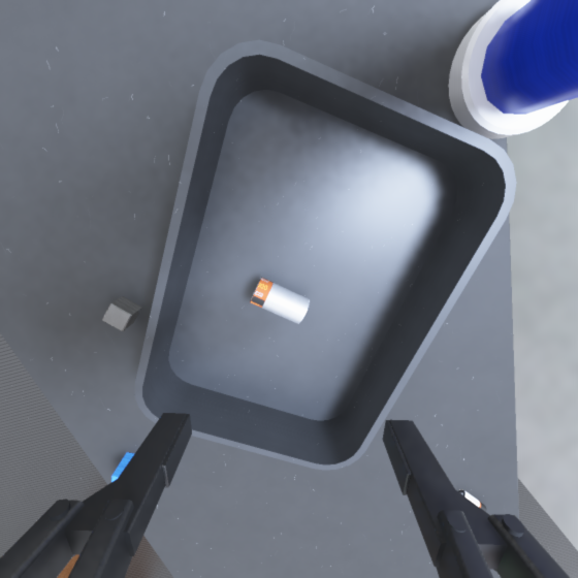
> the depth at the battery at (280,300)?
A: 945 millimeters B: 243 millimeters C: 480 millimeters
B: 243 millimeters
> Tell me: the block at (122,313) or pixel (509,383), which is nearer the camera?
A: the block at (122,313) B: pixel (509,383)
A: the block at (122,313)
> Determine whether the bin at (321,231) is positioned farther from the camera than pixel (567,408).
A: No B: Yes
A: No
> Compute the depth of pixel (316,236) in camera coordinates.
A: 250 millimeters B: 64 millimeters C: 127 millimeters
A: 250 millimeters
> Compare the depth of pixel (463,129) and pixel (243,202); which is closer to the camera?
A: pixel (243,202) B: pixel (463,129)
B: pixel (463,129)
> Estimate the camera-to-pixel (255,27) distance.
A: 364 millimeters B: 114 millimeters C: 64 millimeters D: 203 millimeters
D: 203 millimeters
